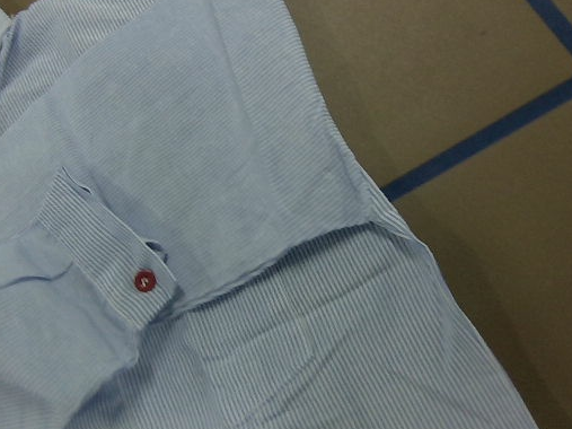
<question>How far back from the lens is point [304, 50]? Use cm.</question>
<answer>Roughly 30.7 centimetres</answer>
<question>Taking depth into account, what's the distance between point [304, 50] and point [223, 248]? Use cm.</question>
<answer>Roughly 12.7 centimetres</answer>
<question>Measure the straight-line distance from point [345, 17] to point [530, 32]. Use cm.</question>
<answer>Roughly 10.4 centimetres</answer>
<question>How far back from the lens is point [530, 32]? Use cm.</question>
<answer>Roughly 28.9 centimetres</answer>
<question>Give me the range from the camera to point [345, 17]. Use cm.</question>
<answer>Roughly 31.7 centimetres</answer>
